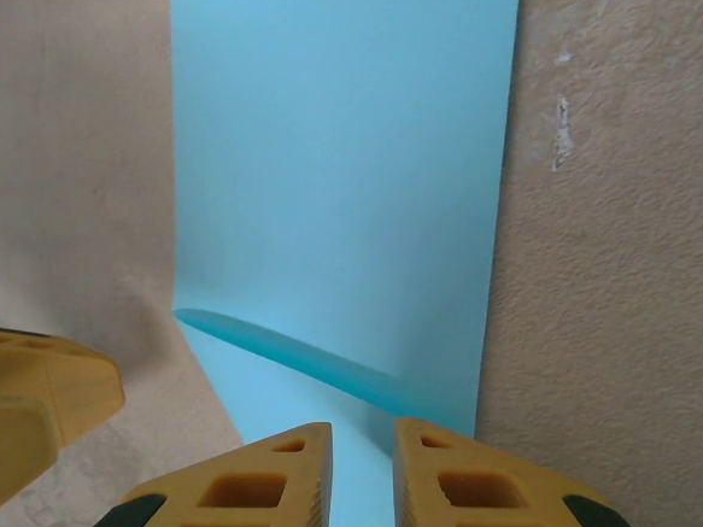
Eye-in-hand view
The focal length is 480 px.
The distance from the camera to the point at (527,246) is 87mm.
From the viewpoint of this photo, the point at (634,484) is 81mm away.
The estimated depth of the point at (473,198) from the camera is 92mm.
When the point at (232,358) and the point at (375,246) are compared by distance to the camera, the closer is the point at (375,246).
